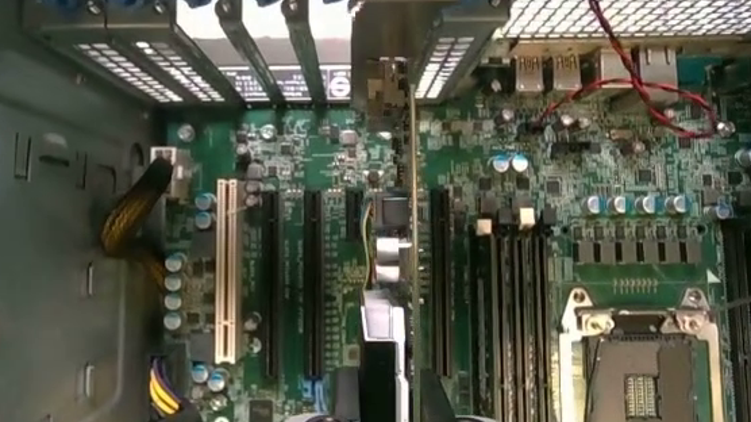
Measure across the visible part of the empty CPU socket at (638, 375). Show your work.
Actual span ≈ 7.6 cm
Opposite edges: (561, 375), (720, 375)
Span in the image = 720 − 561 = 159 px
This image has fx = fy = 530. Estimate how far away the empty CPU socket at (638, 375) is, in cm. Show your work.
Depth = focal length × actual span / span in the image = 530 × 7.6 / 159 = 25.3 cm
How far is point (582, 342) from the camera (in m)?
0.255
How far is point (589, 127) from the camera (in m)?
0.265
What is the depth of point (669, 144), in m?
0.264
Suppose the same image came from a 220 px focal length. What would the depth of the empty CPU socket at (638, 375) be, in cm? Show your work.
Depth = focal length × actual span / span in the image = 220 × 7.6 / 159 = 10.5 cm
